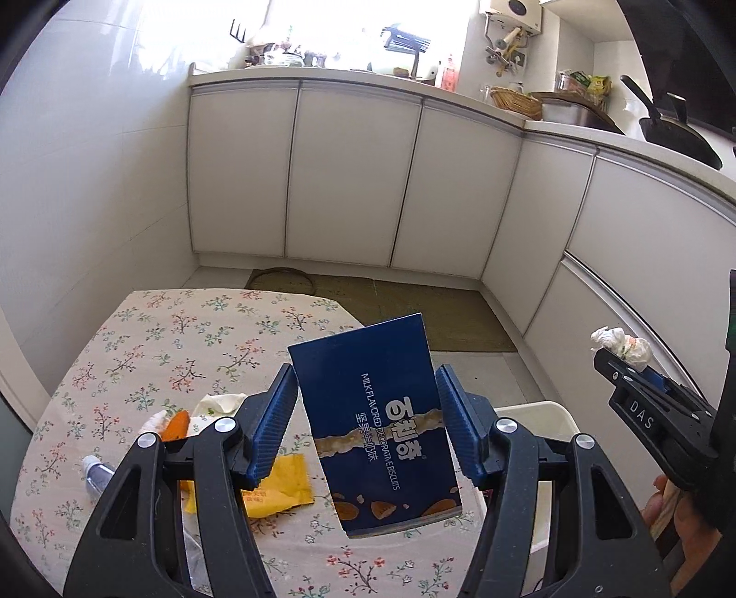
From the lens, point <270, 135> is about 77.1 cm away.
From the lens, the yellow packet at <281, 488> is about 23.2 cm away.
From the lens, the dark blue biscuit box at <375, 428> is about 10.2 cm away.
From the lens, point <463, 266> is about 111.0 cm away.
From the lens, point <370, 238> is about 101.7 cm away.
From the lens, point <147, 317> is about 39.3 cm away.
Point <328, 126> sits 77.7 cm from the camera.
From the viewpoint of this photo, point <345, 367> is 10.6 cm away.
